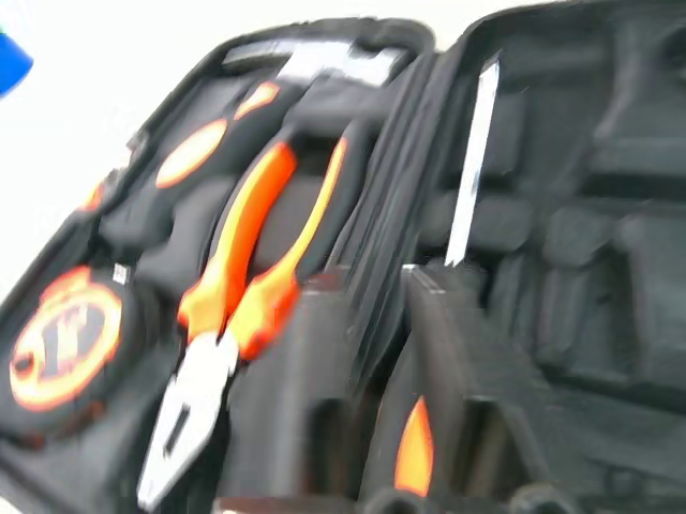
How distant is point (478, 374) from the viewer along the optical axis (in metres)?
0.070

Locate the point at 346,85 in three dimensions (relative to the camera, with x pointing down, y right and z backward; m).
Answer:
(-0.082, 0.002, -0.195)

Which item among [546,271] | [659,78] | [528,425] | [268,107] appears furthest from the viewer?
[268,107]

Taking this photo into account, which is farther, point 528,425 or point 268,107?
point 268,107

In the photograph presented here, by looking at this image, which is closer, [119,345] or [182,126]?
[119,345]

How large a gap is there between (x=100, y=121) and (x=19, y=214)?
0.087 m

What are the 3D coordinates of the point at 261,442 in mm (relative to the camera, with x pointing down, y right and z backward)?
(27, -12, -62)

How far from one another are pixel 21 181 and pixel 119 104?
0.085 m

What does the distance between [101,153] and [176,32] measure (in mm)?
148

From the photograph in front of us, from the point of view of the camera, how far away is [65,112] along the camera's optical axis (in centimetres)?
32.4

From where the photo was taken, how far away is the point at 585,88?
160 mm

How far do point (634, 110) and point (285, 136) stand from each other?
5.11 inches

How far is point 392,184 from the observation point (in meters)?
0.148

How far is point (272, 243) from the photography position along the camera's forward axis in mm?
153

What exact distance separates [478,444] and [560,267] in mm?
72

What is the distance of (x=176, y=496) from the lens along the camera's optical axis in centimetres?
11.3

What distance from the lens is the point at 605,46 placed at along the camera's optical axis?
0.168 metres

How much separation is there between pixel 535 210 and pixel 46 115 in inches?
14.68

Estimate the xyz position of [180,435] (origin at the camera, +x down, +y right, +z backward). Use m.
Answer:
(0.050, -0.046, -0.120)

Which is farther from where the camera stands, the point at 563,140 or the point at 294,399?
the point at 563,140

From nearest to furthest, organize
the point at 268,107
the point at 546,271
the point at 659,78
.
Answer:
the point at 546,271, the point at 659,78, the point at 268,107

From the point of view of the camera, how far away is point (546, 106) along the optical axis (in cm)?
16.2

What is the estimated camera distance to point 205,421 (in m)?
0.119
